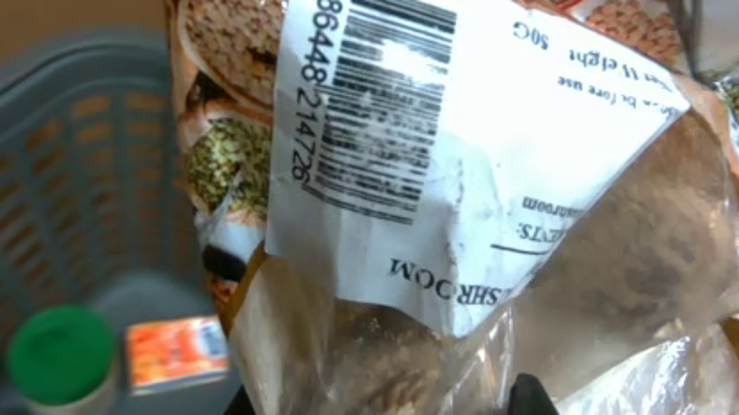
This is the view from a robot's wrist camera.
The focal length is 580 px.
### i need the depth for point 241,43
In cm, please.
6.9

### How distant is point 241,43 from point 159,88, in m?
0.342

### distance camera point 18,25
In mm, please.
407

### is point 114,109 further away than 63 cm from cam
nope

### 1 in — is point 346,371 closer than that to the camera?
nope

